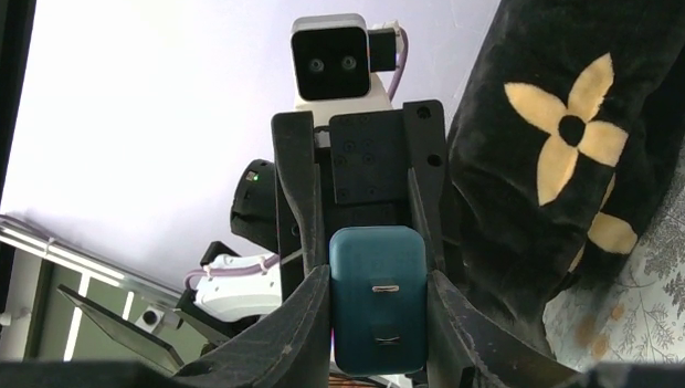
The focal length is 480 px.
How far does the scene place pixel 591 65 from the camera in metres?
0.431

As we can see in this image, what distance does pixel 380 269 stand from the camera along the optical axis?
12.9cm

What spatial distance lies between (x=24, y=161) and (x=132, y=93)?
25.8 cm

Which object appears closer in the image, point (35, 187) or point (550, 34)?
point (550, 34)

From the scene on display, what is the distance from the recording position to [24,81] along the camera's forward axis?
0.876 meters

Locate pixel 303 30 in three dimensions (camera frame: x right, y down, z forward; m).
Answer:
(-0.020, -0.088, 0.264)

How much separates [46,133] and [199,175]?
0.928 ft

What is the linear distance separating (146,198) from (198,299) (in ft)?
1.433

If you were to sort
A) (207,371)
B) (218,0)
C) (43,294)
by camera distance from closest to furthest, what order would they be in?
(207,371)
(218,0)
(43,294)

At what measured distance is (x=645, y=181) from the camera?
0.437m

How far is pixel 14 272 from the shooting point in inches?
111.10

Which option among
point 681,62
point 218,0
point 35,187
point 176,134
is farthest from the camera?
point 35,187

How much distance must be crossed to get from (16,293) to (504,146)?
3158mm

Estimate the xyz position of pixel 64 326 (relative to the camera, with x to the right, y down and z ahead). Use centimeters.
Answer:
(-162.7, 78.4, 290.0)

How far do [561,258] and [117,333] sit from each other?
728 mm

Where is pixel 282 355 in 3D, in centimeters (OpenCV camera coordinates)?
(-1.0, 2.8, 8.2)

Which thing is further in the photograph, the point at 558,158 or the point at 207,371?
the point at 558,158

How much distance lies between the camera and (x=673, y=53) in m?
0.391

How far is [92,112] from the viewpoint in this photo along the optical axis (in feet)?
2.854

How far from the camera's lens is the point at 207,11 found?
2.588 feet

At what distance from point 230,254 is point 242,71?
37.9cm

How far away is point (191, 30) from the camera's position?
0.801 metres

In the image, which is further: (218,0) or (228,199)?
(228,199)
